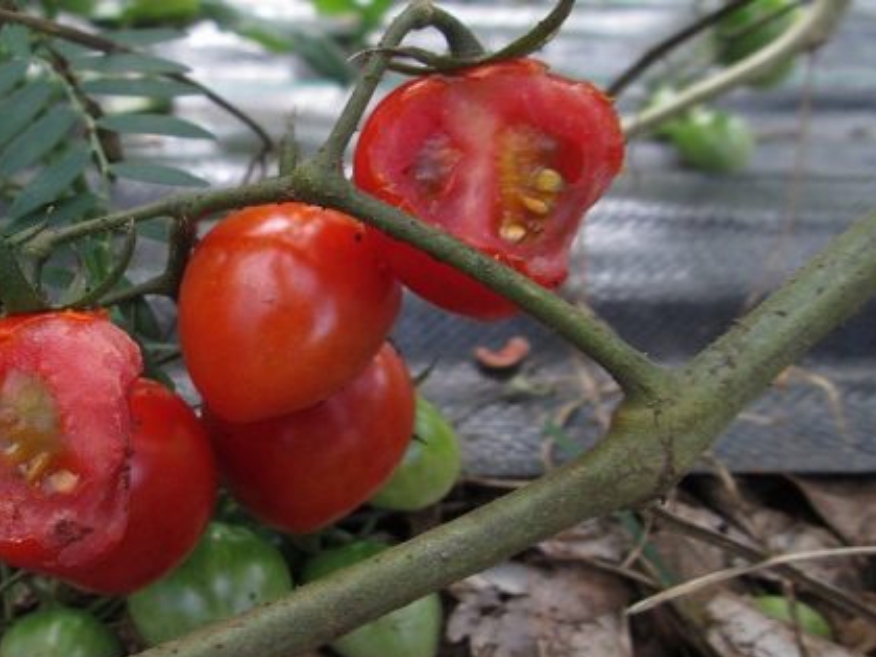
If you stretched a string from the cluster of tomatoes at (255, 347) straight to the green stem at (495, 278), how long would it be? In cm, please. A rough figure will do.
3 cm
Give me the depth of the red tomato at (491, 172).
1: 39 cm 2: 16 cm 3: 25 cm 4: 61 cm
3
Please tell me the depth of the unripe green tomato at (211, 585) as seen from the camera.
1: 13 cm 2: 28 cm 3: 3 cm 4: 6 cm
2
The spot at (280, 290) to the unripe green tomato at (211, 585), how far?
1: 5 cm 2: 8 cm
1
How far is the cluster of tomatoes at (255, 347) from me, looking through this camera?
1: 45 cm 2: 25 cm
2
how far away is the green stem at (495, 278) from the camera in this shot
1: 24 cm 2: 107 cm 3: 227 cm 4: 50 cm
1
